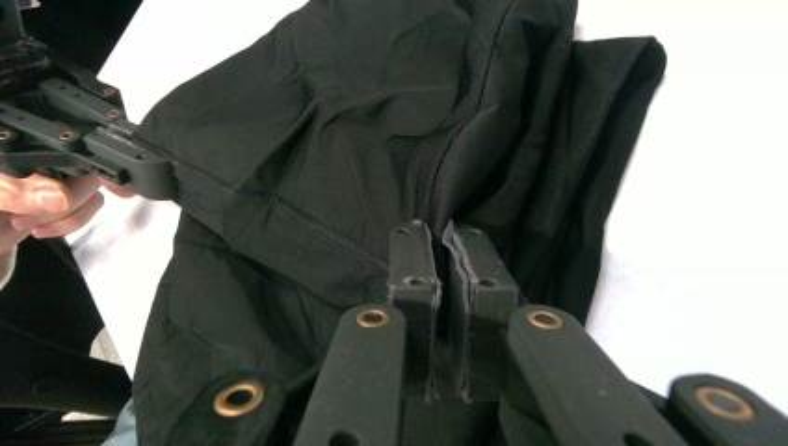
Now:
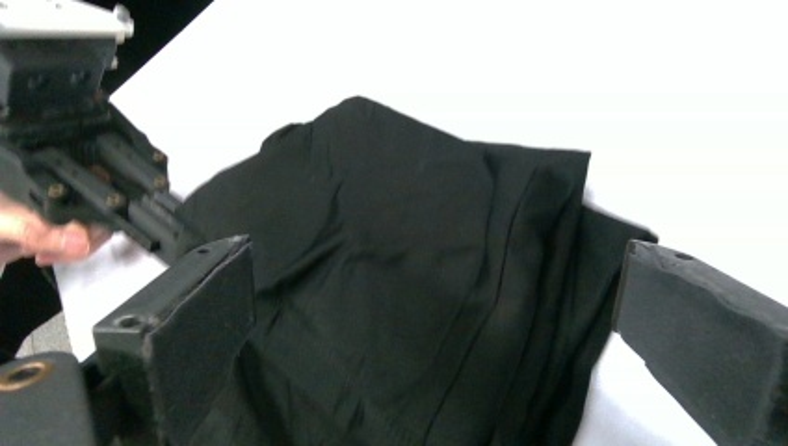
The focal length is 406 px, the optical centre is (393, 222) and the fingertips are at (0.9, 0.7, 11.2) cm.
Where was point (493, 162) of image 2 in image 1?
[467, 3]
